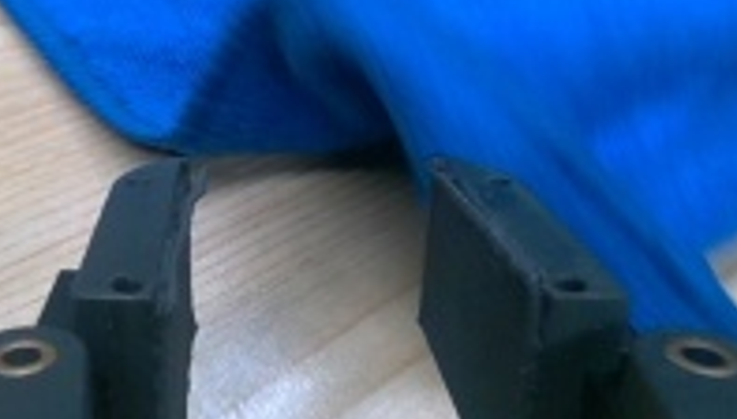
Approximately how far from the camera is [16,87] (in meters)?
0.15

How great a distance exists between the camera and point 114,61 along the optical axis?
15.3 centimetres

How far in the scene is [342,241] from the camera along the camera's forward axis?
14.6 cm

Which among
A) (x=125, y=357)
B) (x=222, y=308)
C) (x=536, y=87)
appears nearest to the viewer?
(x=125, y=357)

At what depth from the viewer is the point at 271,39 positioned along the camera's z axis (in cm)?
13.6

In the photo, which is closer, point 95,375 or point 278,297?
point 95,375

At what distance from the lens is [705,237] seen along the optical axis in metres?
0.16

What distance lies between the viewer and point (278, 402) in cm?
12.9

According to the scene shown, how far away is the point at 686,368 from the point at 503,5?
0.390 feet

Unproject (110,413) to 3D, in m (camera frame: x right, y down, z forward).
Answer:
(-0.025, 0.020, 0.075)

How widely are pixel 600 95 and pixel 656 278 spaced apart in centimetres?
4.9

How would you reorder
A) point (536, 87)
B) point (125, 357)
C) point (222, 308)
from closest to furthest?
1. point (125, 357)
2. point (222, 308)
3. point (536, 87)

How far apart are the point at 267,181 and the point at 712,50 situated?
10.2 cm

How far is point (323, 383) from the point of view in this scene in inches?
5.21

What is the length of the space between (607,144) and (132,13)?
9.8 cm

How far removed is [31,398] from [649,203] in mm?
125

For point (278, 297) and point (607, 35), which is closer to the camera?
point (278, 297)

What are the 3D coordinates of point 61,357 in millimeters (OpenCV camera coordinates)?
(-26, 13, 67)

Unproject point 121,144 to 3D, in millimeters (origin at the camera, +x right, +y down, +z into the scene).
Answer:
(-46, -12, 145)

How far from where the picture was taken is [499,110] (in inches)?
5.33

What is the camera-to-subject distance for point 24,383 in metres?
0.06

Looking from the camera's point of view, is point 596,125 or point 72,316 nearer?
point 72,316

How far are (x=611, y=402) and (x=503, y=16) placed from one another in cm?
11.3
